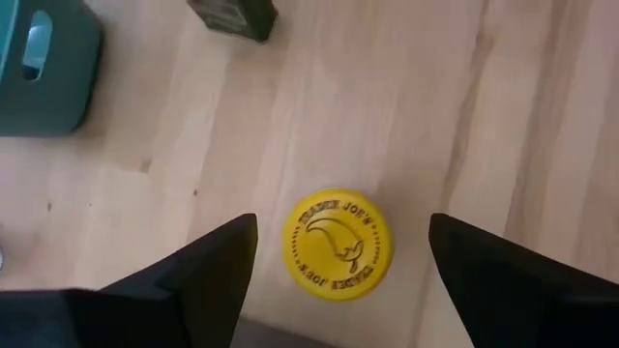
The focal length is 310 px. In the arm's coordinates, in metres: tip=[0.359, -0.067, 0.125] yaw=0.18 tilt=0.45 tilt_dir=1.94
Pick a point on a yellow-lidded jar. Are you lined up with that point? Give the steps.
Yellow-lidded jar: pixel (338, 241)
Going straight down, the gripper lands at: (341, 227)
Offset right in the image ~ -0.001 m
Offset up in the image ~ -0.006 m
Image right, in the arm's axes = (cos(yaw), sin(yaw)) = (cos(0.18), sin(0.18)) = (0.984, 0.179)
Image up, in the arm's axes = (-sin(yaw), cos(yaw)) = (-0.179, 0.984)
Move = offset right * image right + offset up * image up = -0.001 * (0.984, 0.179) + (-0.006) * (-0.179, 0.984) = (0.000, -0.006) m
Target = tip + move = (0.359, -0.067) + (0.000, -0.006) = (0.359, -0.073) m
Distance to move = sqrt(0.000**2 + (-0.006)**2) = 0.006 m
Lined up (within 0.02 m)? 0.006 < 0.02, so yes
